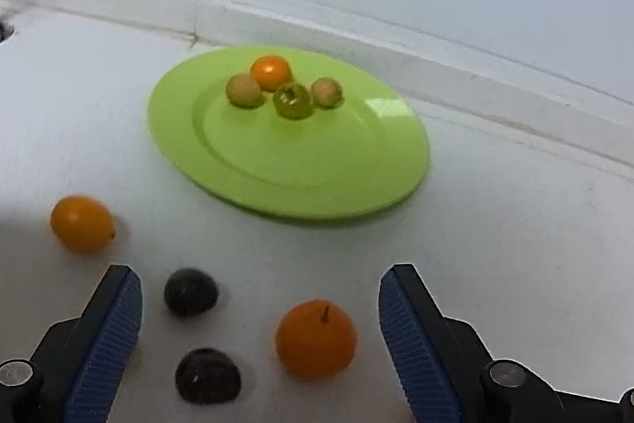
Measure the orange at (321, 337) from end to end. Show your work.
Physical size ≈ 3.9 cm
Endpoints: (276, 353), (354, 327)
Size in the image = √((354 - 276)² + (353 - 327)²) = 82 px
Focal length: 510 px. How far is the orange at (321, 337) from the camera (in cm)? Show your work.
Depth = focal length × physical size / size in the image = 510 × 3.9 / 82 = 24.3 cm
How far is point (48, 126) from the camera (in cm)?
37.0
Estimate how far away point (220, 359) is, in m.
0.217
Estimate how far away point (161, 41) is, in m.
0.505
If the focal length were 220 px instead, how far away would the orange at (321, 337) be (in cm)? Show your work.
Depth = focal length × physical size / size in the image = 220 × 3.9 / 82 = 10.5 cm
